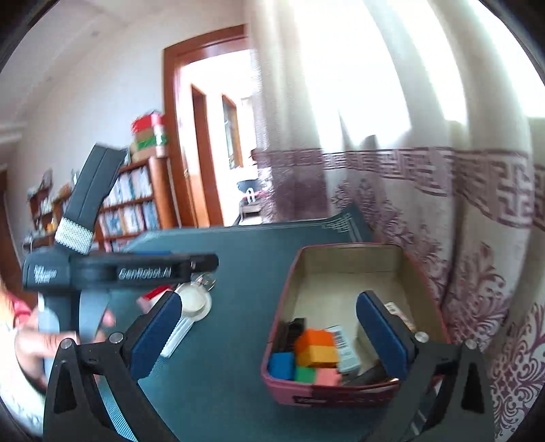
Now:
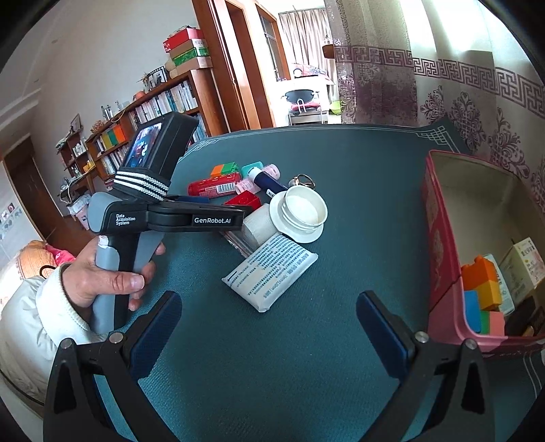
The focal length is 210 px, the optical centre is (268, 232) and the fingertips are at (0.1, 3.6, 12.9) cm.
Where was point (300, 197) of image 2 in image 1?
[186, 291]
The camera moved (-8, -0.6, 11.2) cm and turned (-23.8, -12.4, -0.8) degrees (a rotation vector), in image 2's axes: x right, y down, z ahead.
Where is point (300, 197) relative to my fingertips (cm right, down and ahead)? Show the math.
Match in image 1: (186, 291)
Lens distortion: too large to triangulate
Depth ≈ 22.7 cm
Right of the camera = (x - centre x) × depth / focal length = (300 - 268) × 22.7 / 210 = 3.5 cm
Down from the camera = (y - centre y) × depth / focal length = (197 - 232) × 22.7 / 210 = -3.8 cm
From the fingertips = (right, down, depth) - fingertips = (3.5, -3.8, 22.7) - (0.1, 3.6, 12.9) = (3.4, -7.4, 9.8) cm
Between the fingers? no
